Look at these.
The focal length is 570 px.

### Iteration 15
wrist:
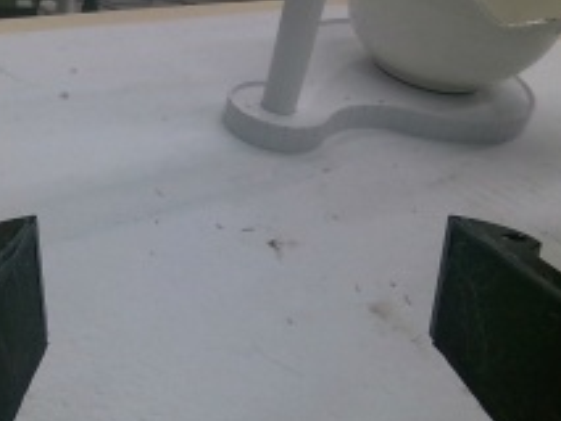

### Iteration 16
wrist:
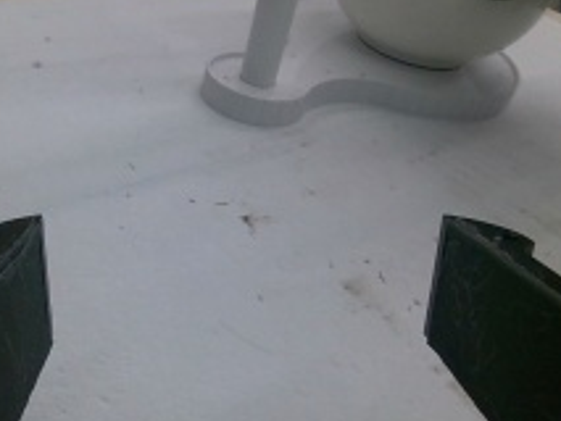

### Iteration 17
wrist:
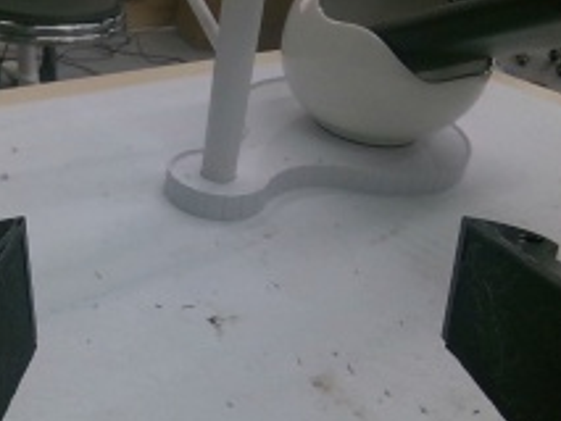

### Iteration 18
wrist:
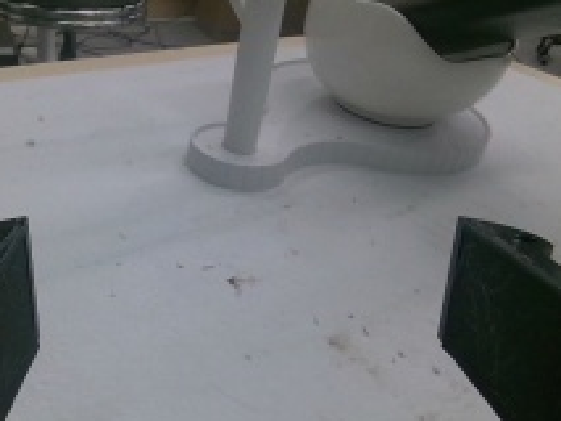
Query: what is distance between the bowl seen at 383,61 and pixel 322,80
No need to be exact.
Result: 0.05 metres
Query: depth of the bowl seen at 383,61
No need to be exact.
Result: 0.36 metres
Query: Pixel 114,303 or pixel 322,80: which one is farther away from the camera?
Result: Pixel 322,80
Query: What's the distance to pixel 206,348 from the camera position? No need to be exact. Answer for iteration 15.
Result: 0.19 metres
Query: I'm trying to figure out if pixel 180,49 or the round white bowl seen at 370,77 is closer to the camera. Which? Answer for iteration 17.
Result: The round white bowl seen at 370,77
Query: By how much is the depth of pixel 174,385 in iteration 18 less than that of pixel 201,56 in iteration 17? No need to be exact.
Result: 2.39 metres
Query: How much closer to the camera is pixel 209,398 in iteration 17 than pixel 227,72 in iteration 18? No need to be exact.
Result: 0.27 metres
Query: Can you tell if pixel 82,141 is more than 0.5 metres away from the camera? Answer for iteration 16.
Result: Nope
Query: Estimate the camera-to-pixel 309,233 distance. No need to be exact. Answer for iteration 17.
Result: 0.32 metres
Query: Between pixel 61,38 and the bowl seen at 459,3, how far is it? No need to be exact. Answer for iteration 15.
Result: 0.25 metres
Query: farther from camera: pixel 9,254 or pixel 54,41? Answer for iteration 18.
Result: Pixel 54,41
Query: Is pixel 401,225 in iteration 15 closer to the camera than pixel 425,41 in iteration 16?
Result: Yep
